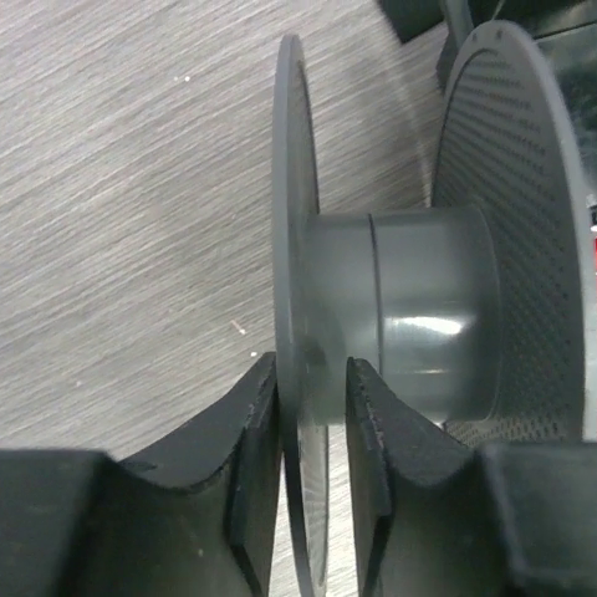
Q1. To approach the gray perforated disc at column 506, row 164 from its side facing away from the gripper, should you come in from the left or right, in the camera's view?
A1. right

Q2. With x increasing rightward, is the step dx from the image centre to the gray perforated disc positive?
A2. yes

